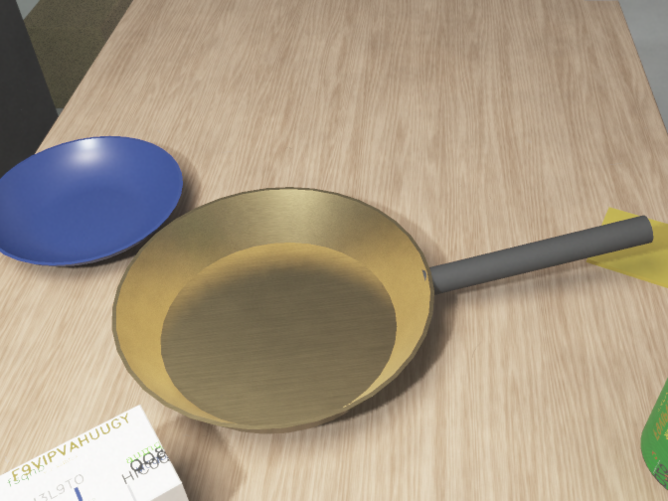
Q1. Report the depth value at the pan at (298, 303).
A1. 594 millimetres or so.

Q2. Say the depth of the bowl at (82, 201).
A2. Around 697 millimetres.

Q3. Tell me the distance between the bowl at (82, 201) and the tile at (651, 257).
A3. That's roughly 516 millimetres.

Q4. how far away is the tile at (651, 257) from the camera in this shot
A4. 613 millimetres, roughly.

Q5. From the camera's viewpoint, is the point at (462, 304) closer in than the point at (396, 188)?
A5. yes

